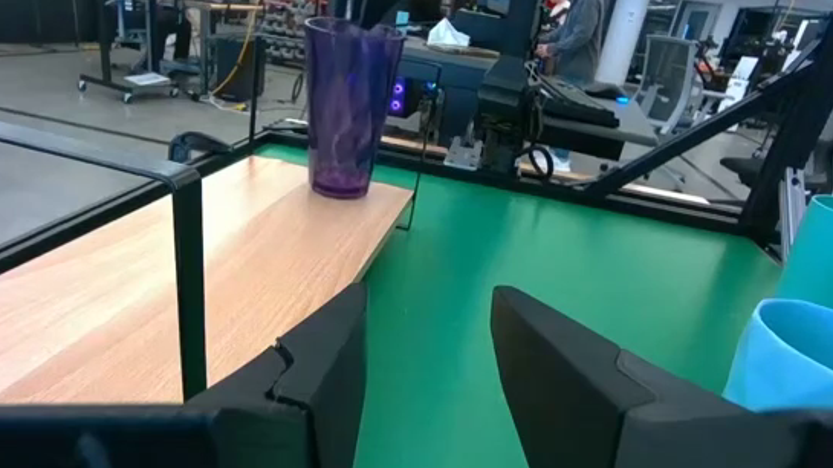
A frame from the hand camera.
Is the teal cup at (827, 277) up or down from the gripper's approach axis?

down

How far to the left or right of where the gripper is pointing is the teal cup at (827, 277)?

right 32.1cm

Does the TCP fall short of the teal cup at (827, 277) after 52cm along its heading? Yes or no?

no

